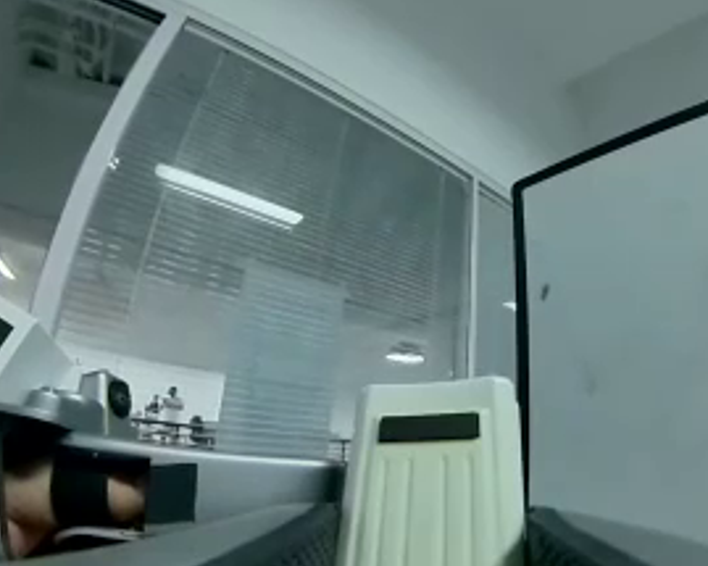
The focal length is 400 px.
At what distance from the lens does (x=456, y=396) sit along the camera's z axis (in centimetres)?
12.2

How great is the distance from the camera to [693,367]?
0.336 metres

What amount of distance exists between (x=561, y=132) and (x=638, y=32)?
2.872 ft

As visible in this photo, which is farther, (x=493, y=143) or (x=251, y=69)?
(x=493, y=143)

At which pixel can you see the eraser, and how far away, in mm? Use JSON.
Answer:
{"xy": [435, 522], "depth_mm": 102}

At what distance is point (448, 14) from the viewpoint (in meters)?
1.905

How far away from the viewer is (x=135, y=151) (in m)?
1.014

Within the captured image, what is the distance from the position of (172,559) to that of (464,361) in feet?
4.682

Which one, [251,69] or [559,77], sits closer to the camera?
[251,69]

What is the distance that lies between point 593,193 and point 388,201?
0.947 metres

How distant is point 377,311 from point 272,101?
0.761 m

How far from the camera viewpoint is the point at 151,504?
0.381ft

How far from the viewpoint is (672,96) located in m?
1.916

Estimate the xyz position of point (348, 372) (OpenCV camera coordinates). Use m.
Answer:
(-0.020, 0.266, 1.181)

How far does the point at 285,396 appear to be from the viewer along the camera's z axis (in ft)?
3.497

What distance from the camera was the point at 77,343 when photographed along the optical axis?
0.867m

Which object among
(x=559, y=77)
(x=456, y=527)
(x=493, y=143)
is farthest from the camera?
(x=559, y=77)

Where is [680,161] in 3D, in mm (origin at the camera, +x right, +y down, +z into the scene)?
(422, -175, 411)
